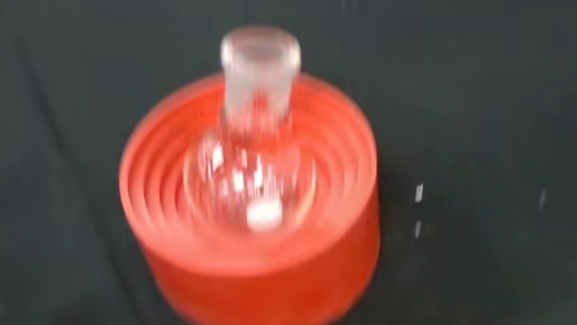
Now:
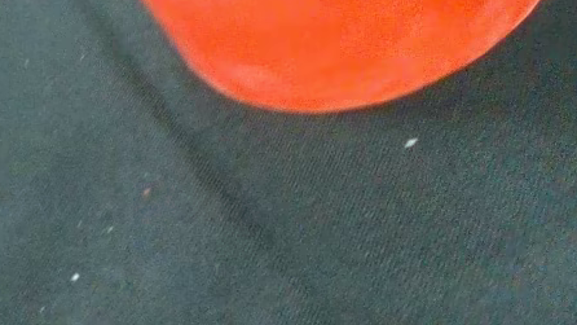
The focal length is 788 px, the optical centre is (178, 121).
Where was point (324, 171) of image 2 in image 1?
out of view
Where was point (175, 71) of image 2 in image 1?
[147, 285]
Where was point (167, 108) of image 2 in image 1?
[139, 308]
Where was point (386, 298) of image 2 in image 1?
out of view
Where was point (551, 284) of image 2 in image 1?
out of view
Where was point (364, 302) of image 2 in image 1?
out of view
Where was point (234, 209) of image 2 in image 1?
out of view
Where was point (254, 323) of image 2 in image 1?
out of view
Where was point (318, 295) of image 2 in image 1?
out of view
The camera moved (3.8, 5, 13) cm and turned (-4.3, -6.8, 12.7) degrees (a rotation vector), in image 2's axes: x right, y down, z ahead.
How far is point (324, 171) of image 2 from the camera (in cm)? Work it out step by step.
Same point in image 1: out of view, so can't triangulate
Estimated depth ≈ 15.5 cm
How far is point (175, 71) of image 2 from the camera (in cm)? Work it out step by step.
Same point in image 1: (147, 285)
Lens distortion: small
Without the rotation = (147, 285) rotated by (4.3, 6.8, -12.7) degrees = (270, 218)
Disparity in y = 218 − 71 = 147 px
Pixels from centre = 218 − 121 = 97 px
Depth = (focal length × move down − pixels from centre × move ahead) / disparity = (788 × 5 − 97 × 13) / 147 = (3940 − 1261) / 147 = 2679 / 147 = 18.2 cm
